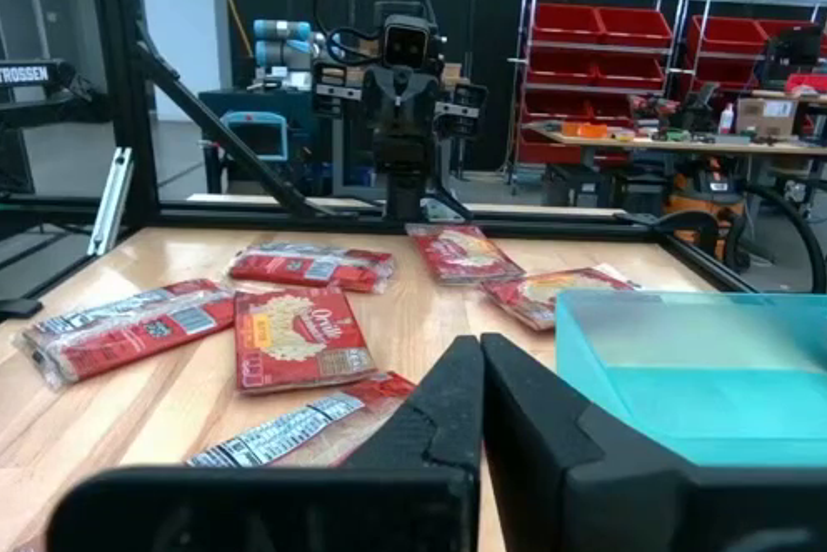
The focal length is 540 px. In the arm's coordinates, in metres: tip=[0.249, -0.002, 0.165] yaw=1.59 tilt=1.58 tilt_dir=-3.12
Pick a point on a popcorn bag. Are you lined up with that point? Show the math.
Popcorn bag: at (299, 341)
Spot straight below the gripper: below the picture
Error right in the picture ~ -0.104 m
Error up in the picture ~ 0.292 m
Picture right, in the arm's axes = (cos(yaw), sin(yaw)) = (cos(1.59), sin(1.59)) = (-0.019, 1.000)
Picture up, in the arm's axes = (-sin(yaw), cos(yaw)) = (-1.000, -0.019)
Move = error right * picture right + error up * picture up = -0.104 * (-0.019, 1.000) + 0.292 * (-1.000, -0.019) = (-0.290, -0.110) m
Target = tip + move = (0.249, -0.002) + (-0.290, -0.110) = (-0.041, -0.112) m
Distance to move = sqrt((-0.290)**2 + (-0.110)**2) = 0.310 m
Lined up (within 0.02 m)? 0.310 >= 0.02, so no
